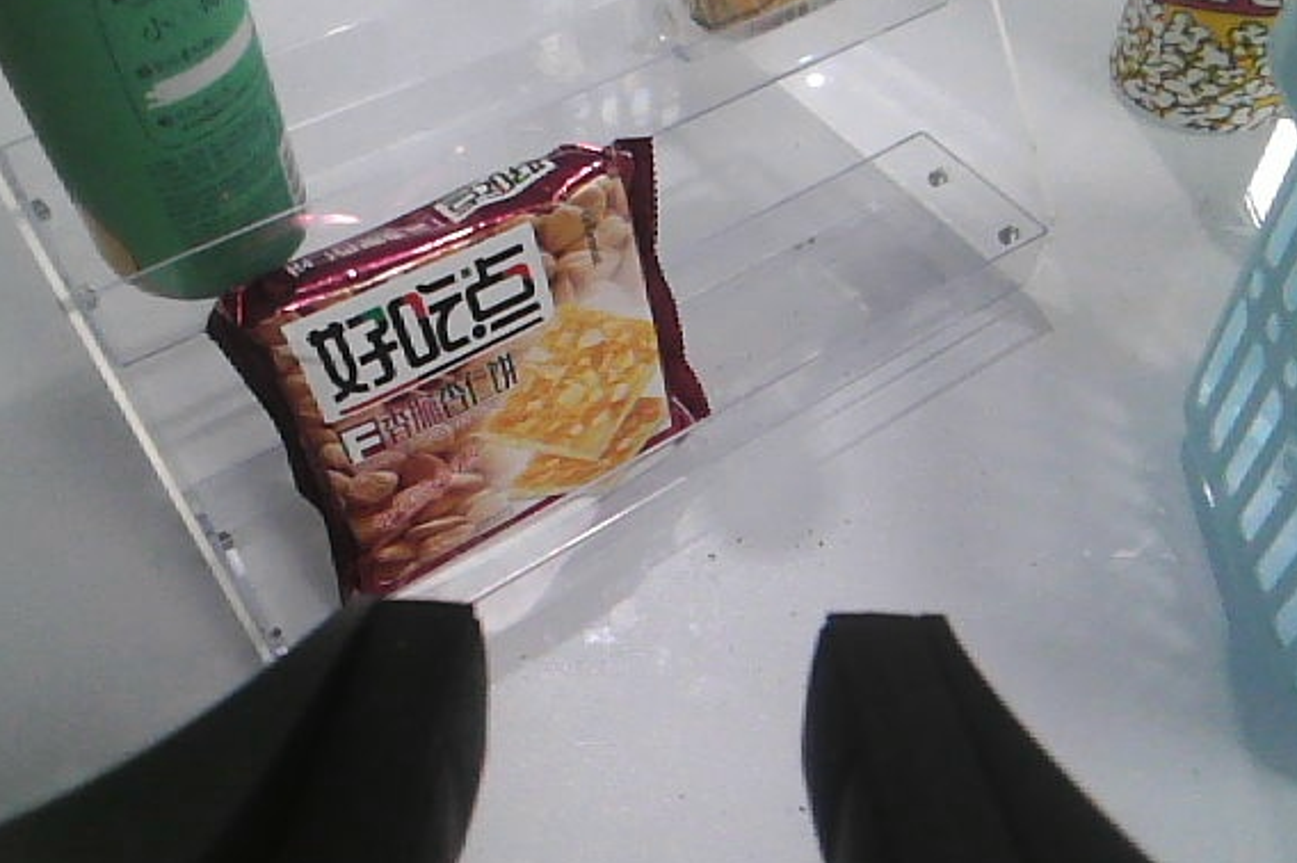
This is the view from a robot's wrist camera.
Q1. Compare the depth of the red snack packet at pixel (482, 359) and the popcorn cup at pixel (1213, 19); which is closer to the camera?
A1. The red snack packet is closer to the camera.

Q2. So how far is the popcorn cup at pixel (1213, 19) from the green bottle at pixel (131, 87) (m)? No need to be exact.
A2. Around 0.46 meters.

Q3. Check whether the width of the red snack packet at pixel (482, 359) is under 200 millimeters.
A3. Yes

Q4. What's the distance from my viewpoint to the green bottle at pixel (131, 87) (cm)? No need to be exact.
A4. 29 centimeters, roughly.

